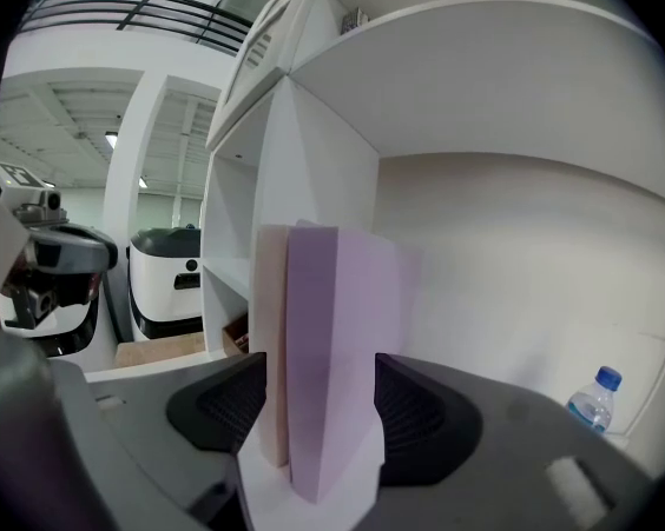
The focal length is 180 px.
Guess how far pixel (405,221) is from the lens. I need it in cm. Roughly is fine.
about 35 cm
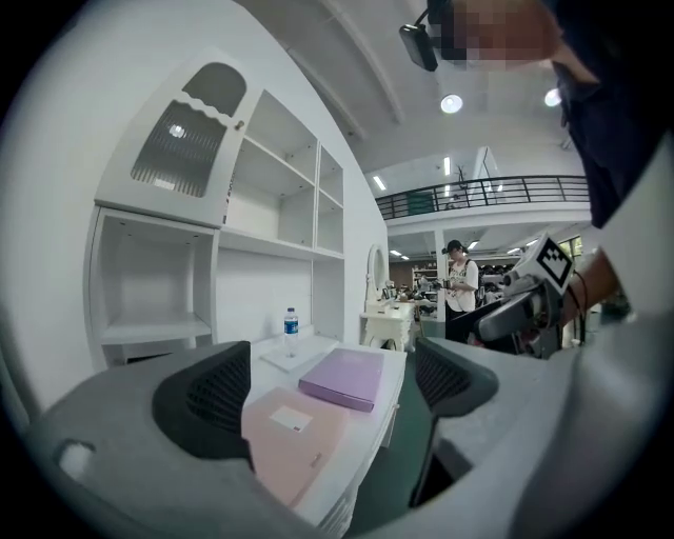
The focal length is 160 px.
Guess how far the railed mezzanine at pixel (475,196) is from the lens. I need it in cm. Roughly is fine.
about 329 cm
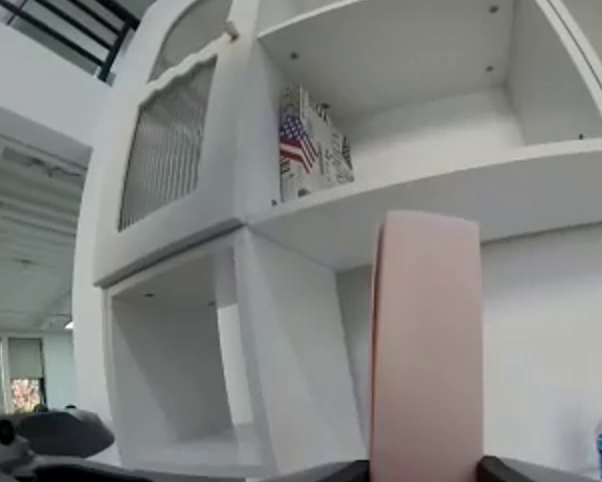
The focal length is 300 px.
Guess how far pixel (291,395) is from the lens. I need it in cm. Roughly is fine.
about 32 cm
